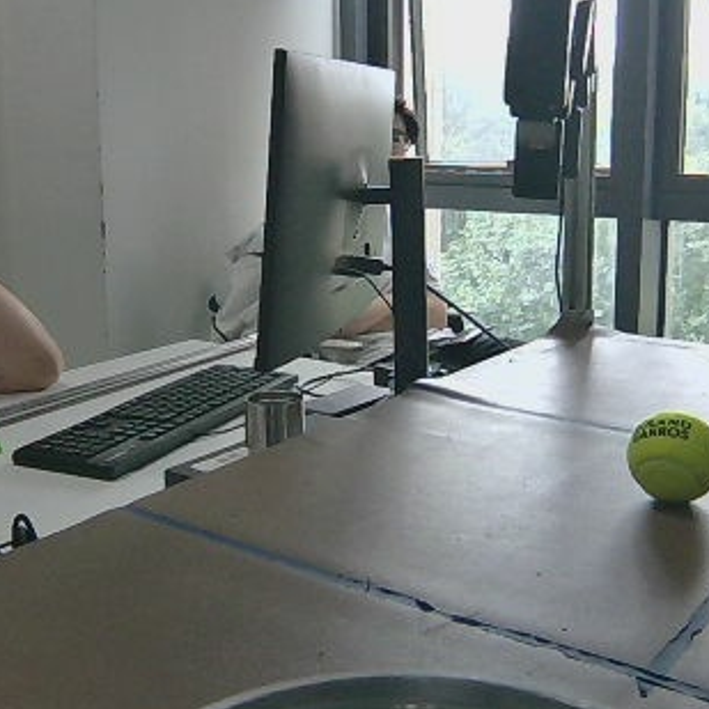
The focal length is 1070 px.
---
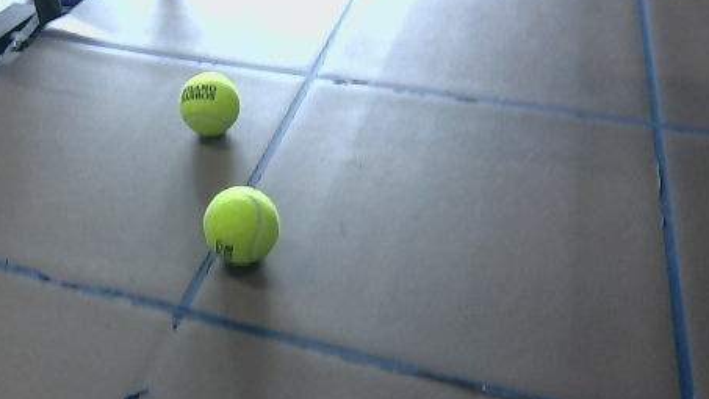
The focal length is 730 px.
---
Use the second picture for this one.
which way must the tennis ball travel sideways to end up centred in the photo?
right
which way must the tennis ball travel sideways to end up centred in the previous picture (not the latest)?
left
